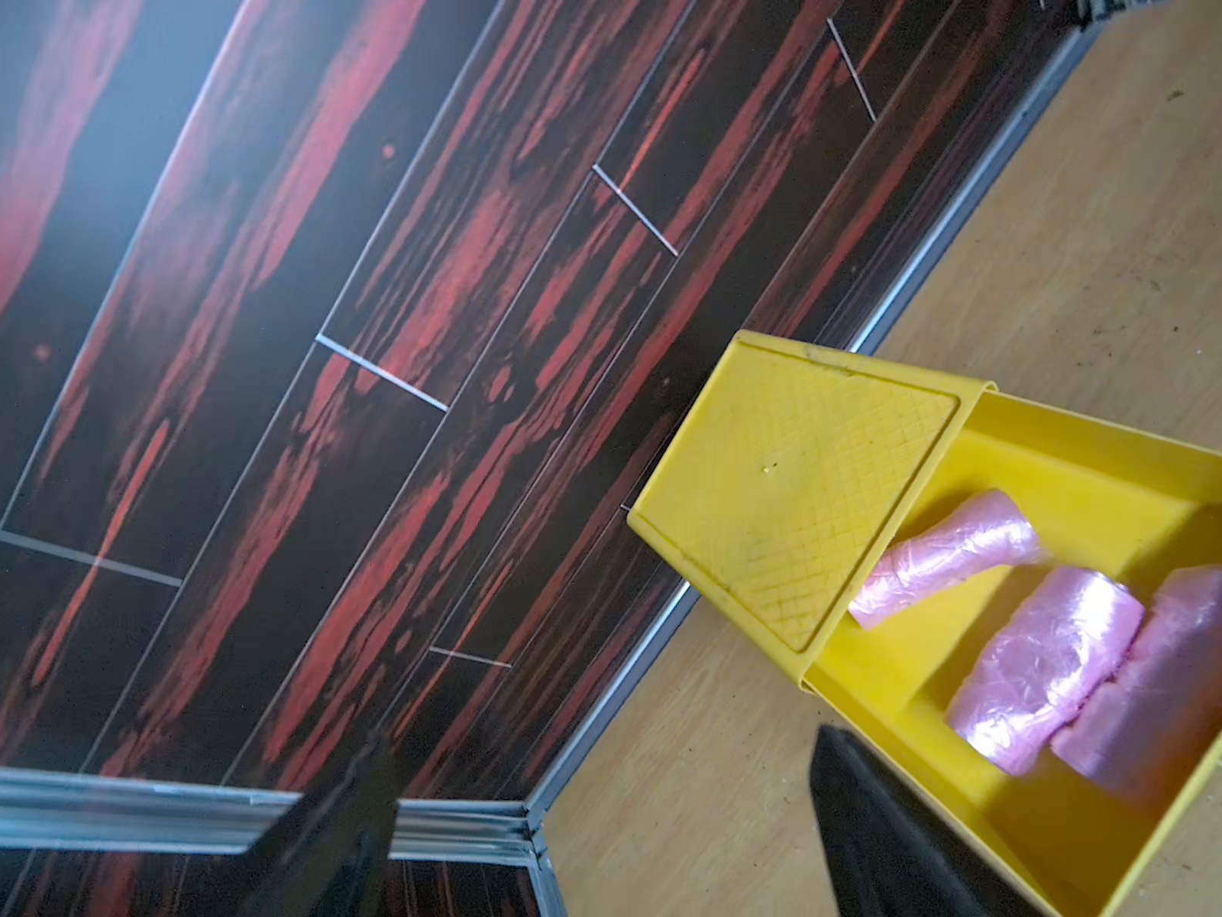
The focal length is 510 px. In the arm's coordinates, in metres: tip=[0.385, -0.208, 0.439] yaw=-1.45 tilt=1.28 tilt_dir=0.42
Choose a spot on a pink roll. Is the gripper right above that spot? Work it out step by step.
Pink roll: pixel (1058, 647)
Going straight down, the gripper lands at: (1003, 849)
Gap right in the picture ≈ 0.059 m
Gap up in the picture ≈ 0.069 m
Picture right, in the arm's axes = (cos(yaw), sin(yaw)) = (cos(-1.45), sin(-1.45)) = (0.121, -0.993)
Picture up, in the arm's axes = (-sin(yaw), cos(yaw)) = (0.993, 0.121)
Move = gap right × picture right + gap up × picture up = 0.059 × (0.121, -0.993) + 0.069 × (0.993, 0.121) = (0.076, -0.050) m
Goal = tip + move = (0.385, -0.208) + (0.076, -0.050) = (0.461, -0.258) m
Distance to move = √(0.076² + (-0.050)²) = 0.091 m
Lined up (within 0.02 m)? 0.091 ≥ 0.02, so no
